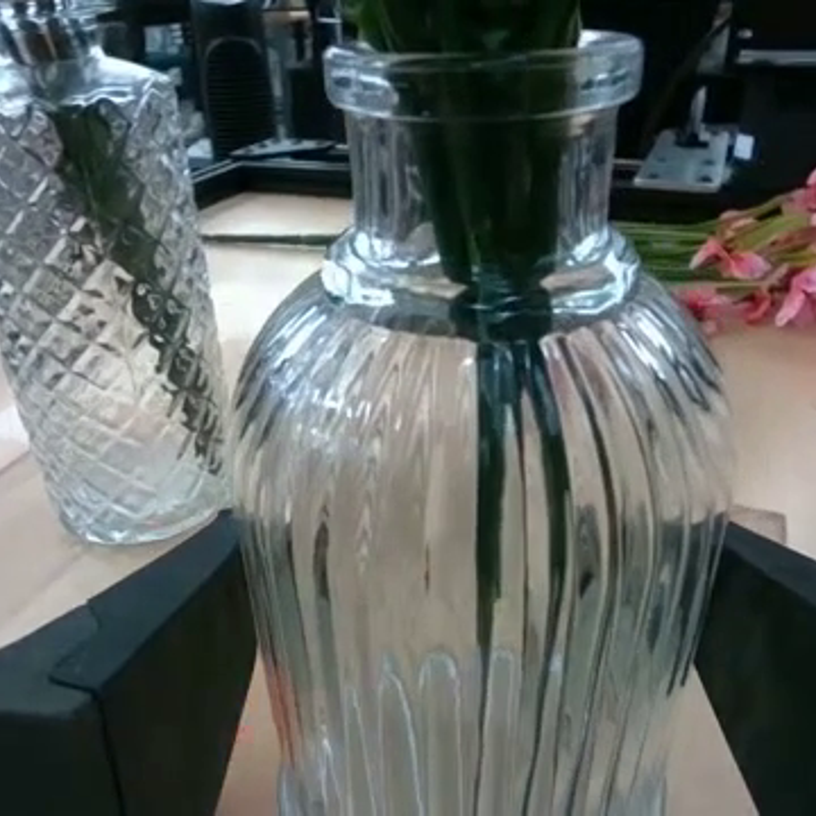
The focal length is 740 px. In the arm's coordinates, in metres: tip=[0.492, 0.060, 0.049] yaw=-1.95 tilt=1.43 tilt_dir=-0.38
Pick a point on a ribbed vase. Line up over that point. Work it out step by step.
Ribbed vase: at (481, 522)
Spot straight below the gripper: (460, 786)
Offset right in the picture ≈ -0.002 m
Offset up in the picture ≈ -0.027 m (as if seen from straight overhead; perspective puts the point's pixel above the landing spot)
Picture right, in the arm's axes = (cos(yaw), sin(yaw)) = (cos(-1.95), sin(-1.95)) = (-0.370, -0.929)
Picture up, in the arm's axes = (-sin(yaw), cos(yaw)) = (0.929, -0.370)
Move = offset right × picture right + offset up × picture up = -0.002 × (-0.370, -0.929) + (-0.027) × (0.929, -0.370) = (-0.024, 0.012) m
New position = tip + move = (0.492, 0.060) + (-0.024, 0.012) = (0.468, 0.072) m
Distance to move = √((-0.024)² + 0.012²) = 0.027 m
Lined up to begin with (within 0.02 m)? 0.027 ≥ 0.02, so no
